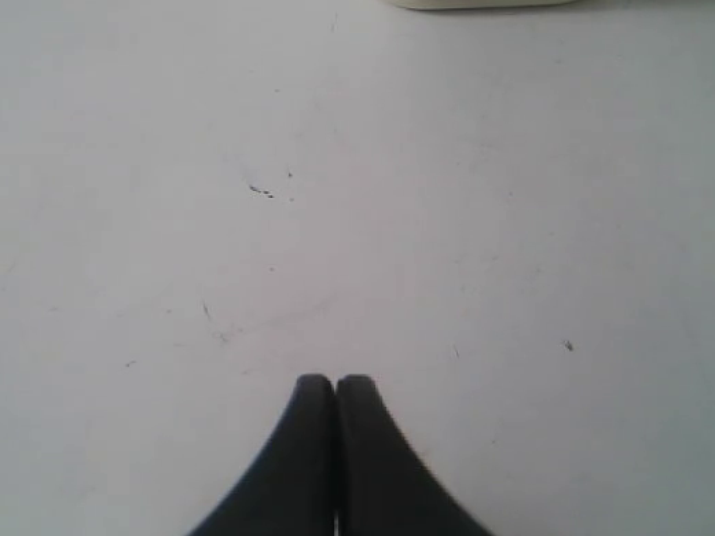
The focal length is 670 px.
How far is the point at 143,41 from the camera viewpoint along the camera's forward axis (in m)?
0.403

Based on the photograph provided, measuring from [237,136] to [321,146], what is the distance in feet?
0.145

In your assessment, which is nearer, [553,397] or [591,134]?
[553,397]

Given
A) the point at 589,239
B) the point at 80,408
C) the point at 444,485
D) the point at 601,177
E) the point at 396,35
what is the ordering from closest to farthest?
the point at 444,485 < the point at 80,408 < the point at 589,239 < the point at 601,177 < the point at 396,35

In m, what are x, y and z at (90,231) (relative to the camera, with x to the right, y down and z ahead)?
(-0.119, -0.016, 0.296)

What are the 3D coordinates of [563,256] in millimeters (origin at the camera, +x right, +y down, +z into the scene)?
(83, -5, 280)

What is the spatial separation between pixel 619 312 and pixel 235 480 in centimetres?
15.2

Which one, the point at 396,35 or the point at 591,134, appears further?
the point at 396,35

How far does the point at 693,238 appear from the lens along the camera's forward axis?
28.5 centimetres

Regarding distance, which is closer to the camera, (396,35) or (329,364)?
(329,364)

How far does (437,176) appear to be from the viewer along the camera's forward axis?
31.4 cm

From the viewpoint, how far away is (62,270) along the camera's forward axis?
281 mm

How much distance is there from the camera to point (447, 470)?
8.66 inches

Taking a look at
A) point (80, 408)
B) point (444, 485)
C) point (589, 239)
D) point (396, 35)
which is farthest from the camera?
point (396, 35)

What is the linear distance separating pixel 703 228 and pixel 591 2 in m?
0.188

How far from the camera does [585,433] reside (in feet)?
0.749

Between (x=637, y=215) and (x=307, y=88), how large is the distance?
17.8 centimetres

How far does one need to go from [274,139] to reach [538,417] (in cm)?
18.5

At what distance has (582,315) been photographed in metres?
0.260

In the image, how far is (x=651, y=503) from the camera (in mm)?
213

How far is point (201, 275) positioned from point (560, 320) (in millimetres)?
142

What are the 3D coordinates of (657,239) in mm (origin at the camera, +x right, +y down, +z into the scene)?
(122, -12, 285)

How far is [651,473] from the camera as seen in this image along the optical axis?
21.9 cm
